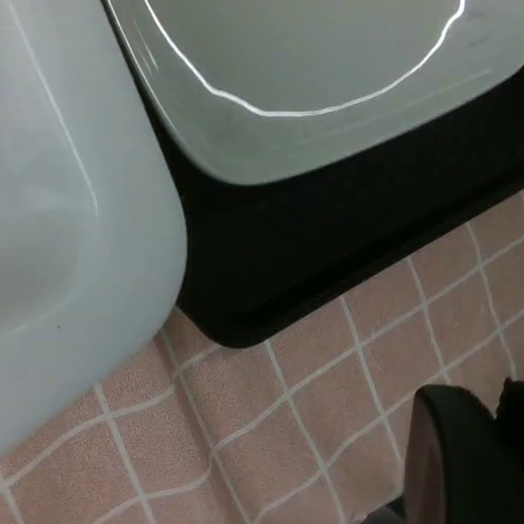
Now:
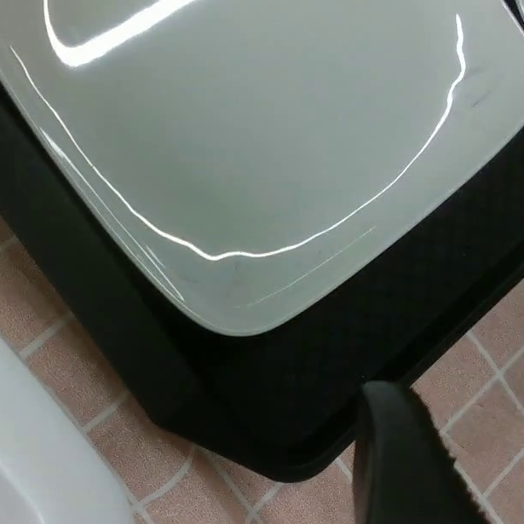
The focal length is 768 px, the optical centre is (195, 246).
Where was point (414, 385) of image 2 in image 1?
[350, 292]
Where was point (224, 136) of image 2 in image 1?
out of view
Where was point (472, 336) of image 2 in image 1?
[411, 262]
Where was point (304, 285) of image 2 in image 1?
[290, 153]
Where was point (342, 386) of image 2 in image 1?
[290, 271]
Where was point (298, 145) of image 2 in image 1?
[311, 21]
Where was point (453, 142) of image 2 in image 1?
[445, 71]
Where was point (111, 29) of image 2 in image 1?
out of view
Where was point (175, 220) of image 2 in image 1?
[182, 47]
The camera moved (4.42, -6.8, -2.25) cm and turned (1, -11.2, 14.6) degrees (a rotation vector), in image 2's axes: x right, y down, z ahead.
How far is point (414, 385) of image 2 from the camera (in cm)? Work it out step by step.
In image 1: (350, 292)
Lens distortion: small
With the camera's turn undone = (350, 292) rotated by (-1, 11.2, -14.6) degrees = (522, 246)
Parallax in y = 246 − 385 = -139 px
Pixels from centre = 246 − 246 = 0 px
Depth = (focal length × move down − pixels from centre × move ahead) / parallax = (768 × (-6.8) − 0 × (-2.25)) / (-139) = (-5222.4 − 0) / (-139) = -5222.4 / (-139) = 37.6 cm
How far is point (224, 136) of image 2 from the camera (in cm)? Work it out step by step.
In image 1: out of view, so can't triangulate
Depth by eye ≈ 35.2 cm
